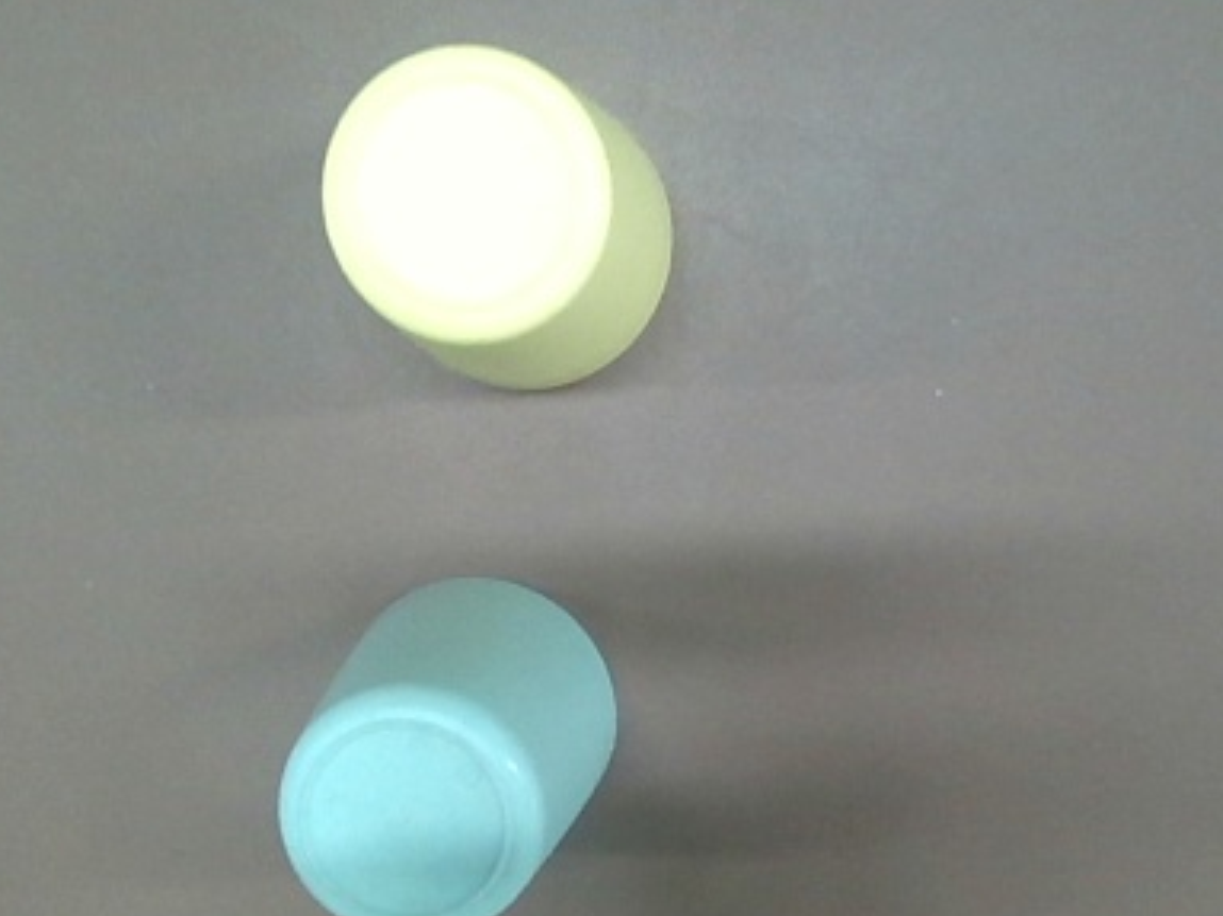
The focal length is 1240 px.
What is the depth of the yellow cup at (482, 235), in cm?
23.9
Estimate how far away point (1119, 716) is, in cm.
33.3
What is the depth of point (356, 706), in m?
0.254
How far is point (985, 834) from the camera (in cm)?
33.9
